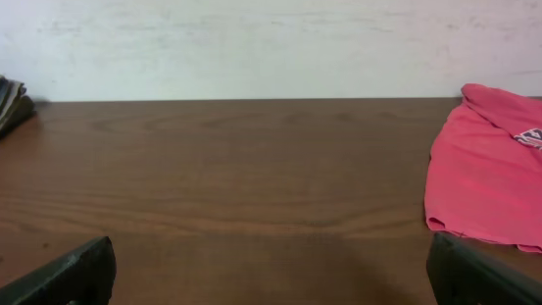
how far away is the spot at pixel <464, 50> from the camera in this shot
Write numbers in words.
fifty-two centimetres

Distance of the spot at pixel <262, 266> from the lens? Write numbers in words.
twenty-nine centimetres

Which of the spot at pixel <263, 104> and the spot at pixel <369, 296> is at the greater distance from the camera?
the spot at pixel <263, 104>

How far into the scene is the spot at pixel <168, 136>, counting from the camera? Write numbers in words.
forty-nine centimetres

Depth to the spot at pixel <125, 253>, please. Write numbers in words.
thirty-one centimetres

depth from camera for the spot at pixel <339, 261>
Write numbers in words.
twenty-nine centimetres

